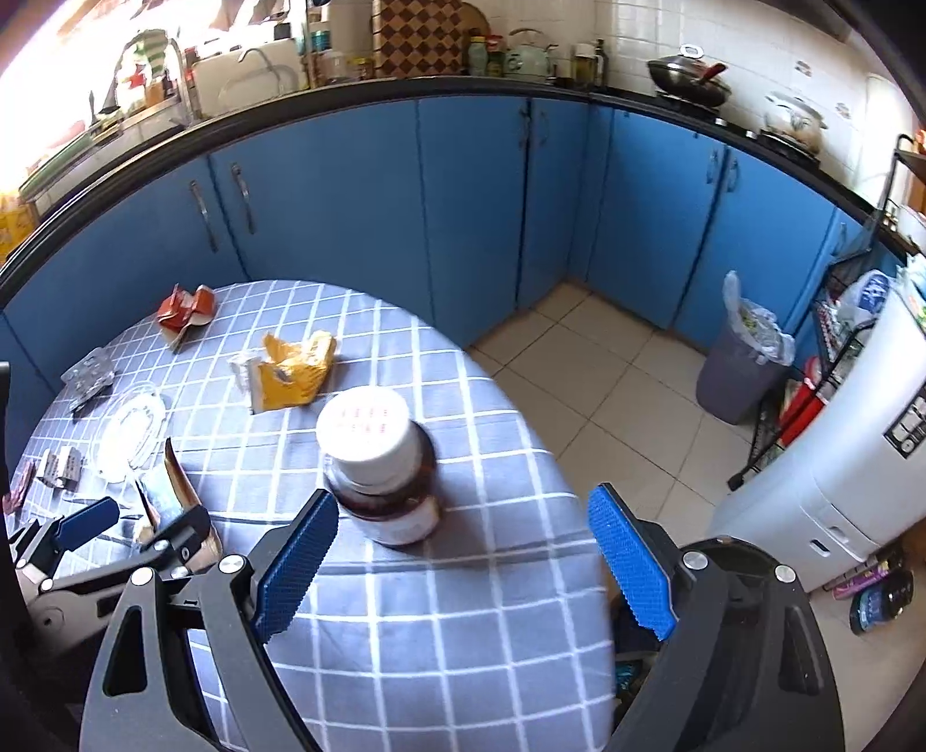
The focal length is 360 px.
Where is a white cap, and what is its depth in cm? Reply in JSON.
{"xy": [364, 429], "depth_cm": 10.5}
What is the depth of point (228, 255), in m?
0.409
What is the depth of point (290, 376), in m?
0.191
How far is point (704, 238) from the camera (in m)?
0.830
